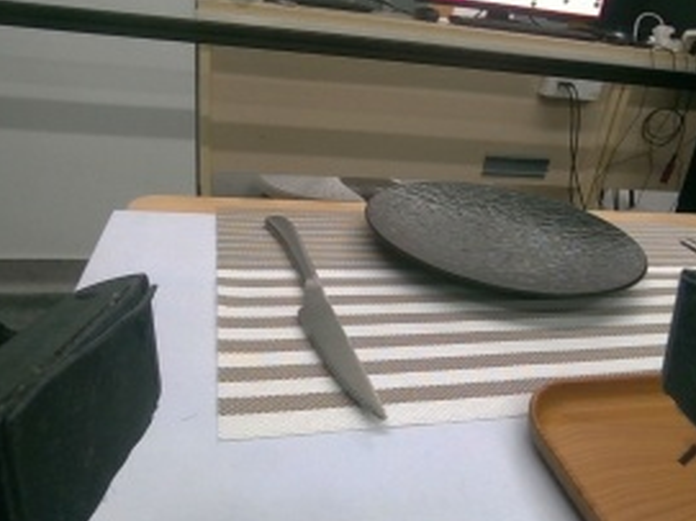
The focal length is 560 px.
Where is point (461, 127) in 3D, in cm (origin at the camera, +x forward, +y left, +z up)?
(154.8, -31.4, 37.2)

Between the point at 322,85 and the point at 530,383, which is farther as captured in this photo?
the point at 322,85

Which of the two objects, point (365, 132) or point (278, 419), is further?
point (365, 132)

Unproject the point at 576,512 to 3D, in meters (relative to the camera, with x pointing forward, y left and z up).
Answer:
(0.212, -0.088, -0.097)

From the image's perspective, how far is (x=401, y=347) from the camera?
299mm

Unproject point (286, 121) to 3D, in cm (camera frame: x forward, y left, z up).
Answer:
(144.7, 16.0, 36.0)

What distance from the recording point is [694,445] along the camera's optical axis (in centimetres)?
24.3

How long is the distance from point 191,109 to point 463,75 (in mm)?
709

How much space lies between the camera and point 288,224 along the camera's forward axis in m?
0.417

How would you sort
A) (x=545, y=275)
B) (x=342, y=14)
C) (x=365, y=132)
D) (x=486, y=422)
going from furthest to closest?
(x=365, y=132) → (x=342, y=14) → (x=545, y=275) → (x=486, y=422)

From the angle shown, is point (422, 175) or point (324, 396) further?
point (422, 175)

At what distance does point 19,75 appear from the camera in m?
1.235

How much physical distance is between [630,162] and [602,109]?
0.733 ft

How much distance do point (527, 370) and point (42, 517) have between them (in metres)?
0.265

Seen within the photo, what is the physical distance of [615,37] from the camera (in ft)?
5.473

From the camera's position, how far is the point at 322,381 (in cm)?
26.6

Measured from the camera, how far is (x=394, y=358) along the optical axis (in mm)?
290

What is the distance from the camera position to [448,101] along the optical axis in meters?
1.506

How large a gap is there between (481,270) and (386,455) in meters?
0.181

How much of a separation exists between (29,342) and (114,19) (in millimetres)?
1082

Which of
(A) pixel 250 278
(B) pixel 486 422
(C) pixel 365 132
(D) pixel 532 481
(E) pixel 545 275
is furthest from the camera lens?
(C) pixel 365 132

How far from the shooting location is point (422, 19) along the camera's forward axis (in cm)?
160.7

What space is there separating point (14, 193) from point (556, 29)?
1.620 meters
